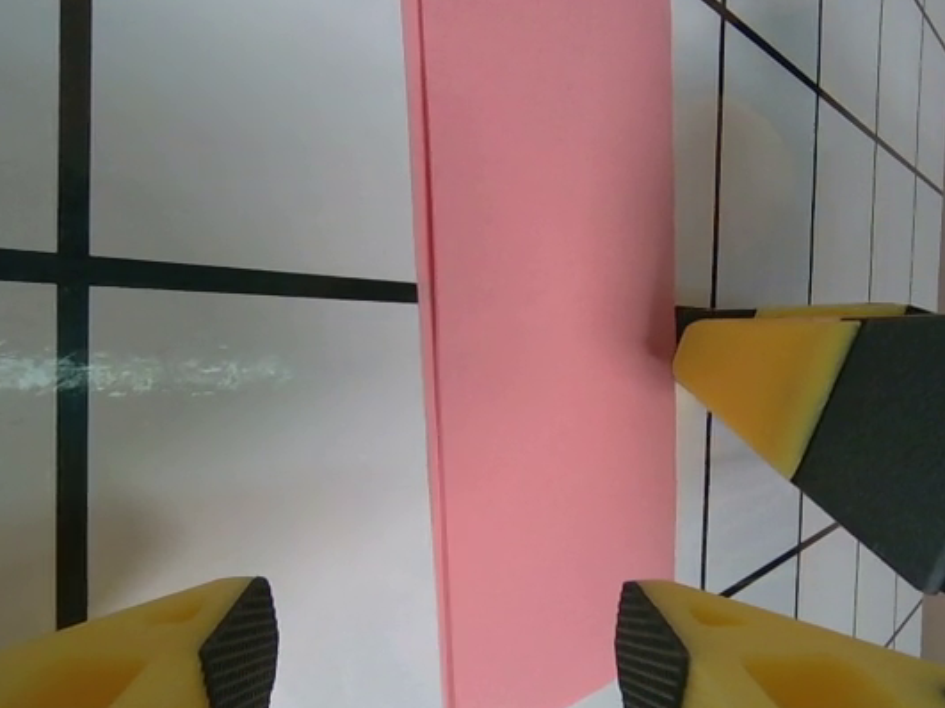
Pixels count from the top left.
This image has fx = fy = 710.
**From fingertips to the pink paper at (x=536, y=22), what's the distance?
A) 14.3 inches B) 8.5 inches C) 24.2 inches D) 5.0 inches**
D

